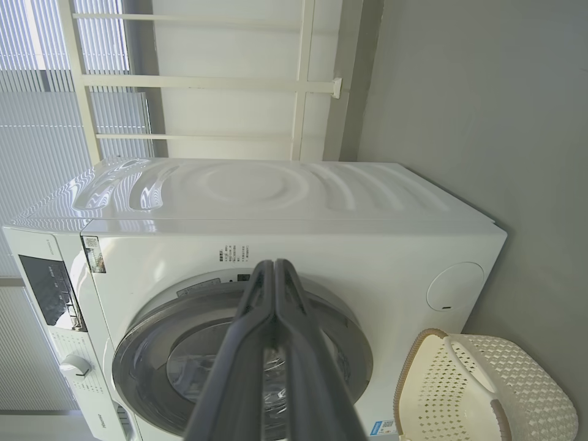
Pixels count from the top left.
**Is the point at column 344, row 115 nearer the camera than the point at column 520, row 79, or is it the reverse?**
The point at column 520, row 79

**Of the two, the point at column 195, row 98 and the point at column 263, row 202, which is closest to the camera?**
The point at column 263, row 202

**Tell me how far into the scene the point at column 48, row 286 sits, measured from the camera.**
0.420 m

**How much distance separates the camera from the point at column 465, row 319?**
0.560 m

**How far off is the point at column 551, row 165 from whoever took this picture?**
0.453 m

